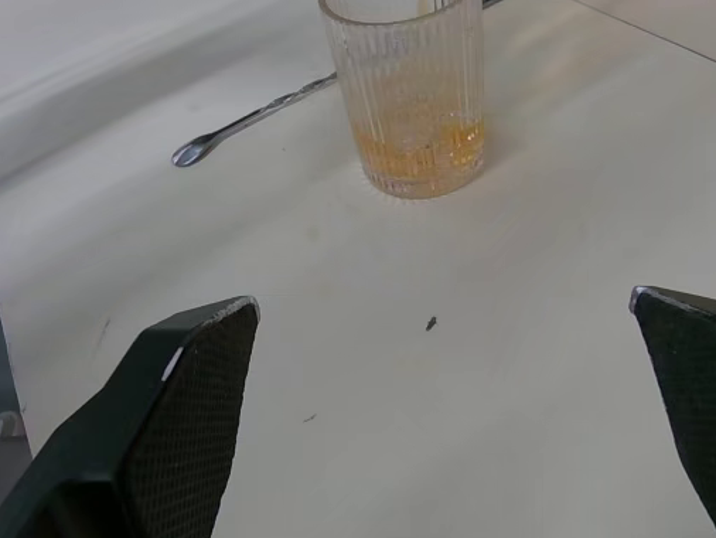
Find the distance between the spot at pixel (604, 245) and the camera.
Answer: The depth is 0.245 m.
Find the distance between the spot at pixel (249, 251) and the camera.
Answer: The depth is 0.286 m.
Find the distance between the spot at pixel (273, 276) and the camera.
Answer: The depth is 0.273 m.
